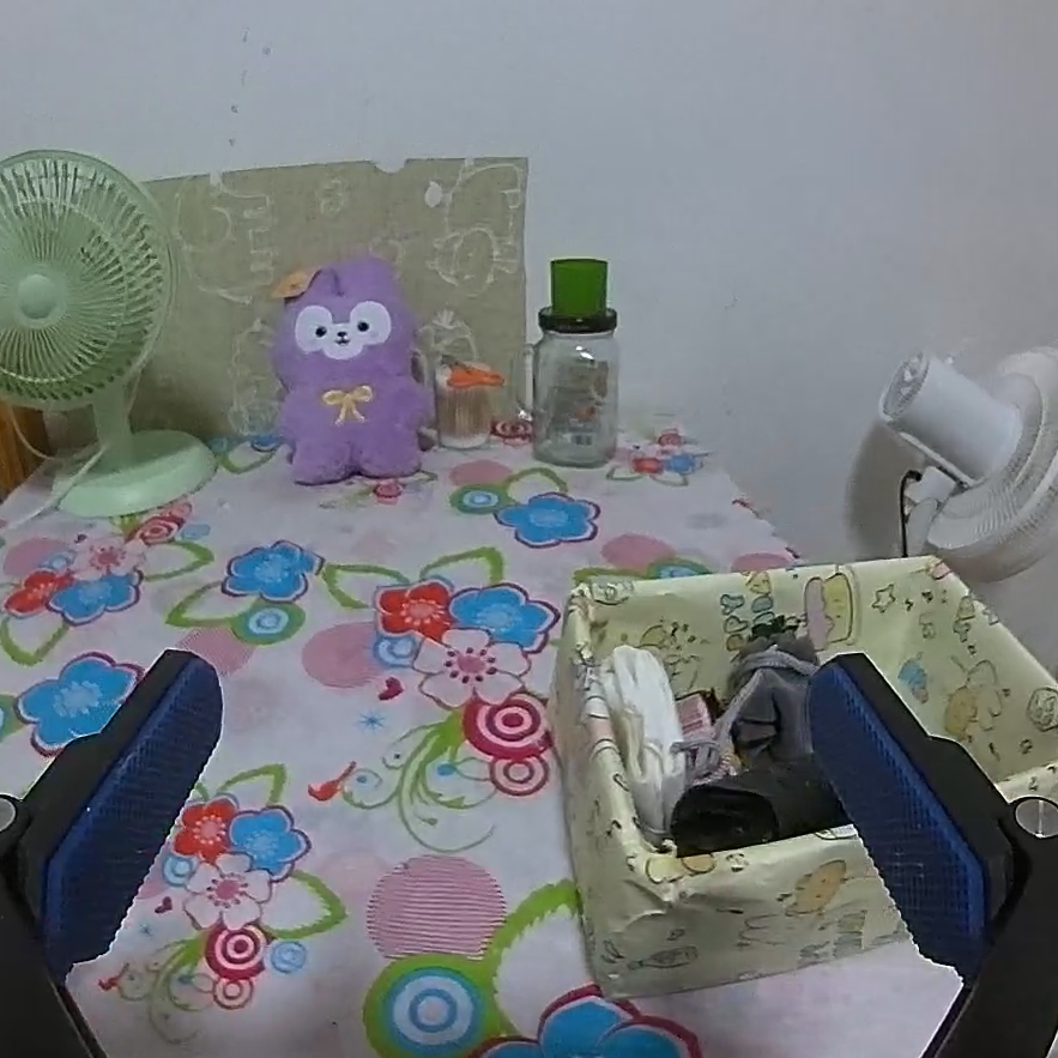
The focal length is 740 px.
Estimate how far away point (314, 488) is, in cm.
64.9
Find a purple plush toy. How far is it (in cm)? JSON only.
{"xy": [355, 406], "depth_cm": 64.5}
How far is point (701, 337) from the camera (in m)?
0.81
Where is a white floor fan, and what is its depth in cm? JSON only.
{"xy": [1014, 449], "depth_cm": 68.4}
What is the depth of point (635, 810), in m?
0.22
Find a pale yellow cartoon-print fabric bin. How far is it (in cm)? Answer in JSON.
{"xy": [669, 920], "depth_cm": 18.6}
